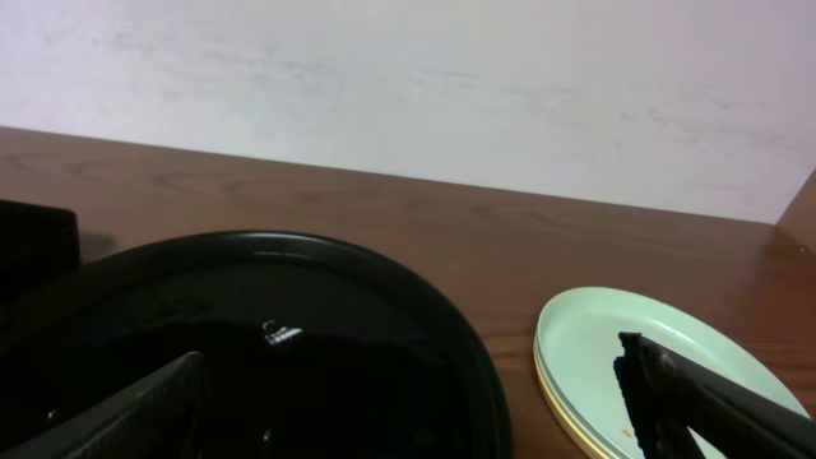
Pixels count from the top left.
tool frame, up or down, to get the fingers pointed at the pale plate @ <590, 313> down
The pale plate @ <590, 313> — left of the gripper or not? no
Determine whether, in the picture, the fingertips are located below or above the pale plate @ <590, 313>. below
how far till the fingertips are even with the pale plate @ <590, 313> 0.24 m
